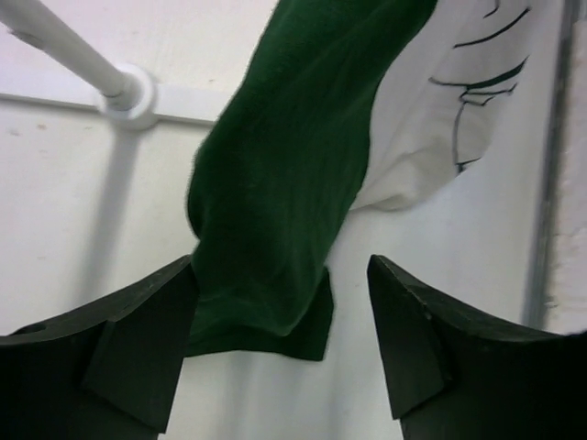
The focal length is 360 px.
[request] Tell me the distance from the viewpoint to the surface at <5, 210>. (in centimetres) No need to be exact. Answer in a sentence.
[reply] The distance from the camera to the surface at <5, 210> is 34 cm.
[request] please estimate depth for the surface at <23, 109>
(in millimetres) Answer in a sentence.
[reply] Looking through the camera, the surface at <23, 109> is about 349 mm away.
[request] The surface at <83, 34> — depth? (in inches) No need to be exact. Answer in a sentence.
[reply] From where the picture was taken, the surface at <83, 34> is about 14 in away.
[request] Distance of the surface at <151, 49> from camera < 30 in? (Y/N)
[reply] Y
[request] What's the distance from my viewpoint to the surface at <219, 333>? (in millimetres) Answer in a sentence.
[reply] The distance between the lens and the surface at <219, 333> is 307 mm.
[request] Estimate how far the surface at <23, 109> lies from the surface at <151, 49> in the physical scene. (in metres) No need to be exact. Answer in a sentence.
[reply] A string stretched from the surface at <151, 49> to the surface at <23, 109> would measure 0.14 m.
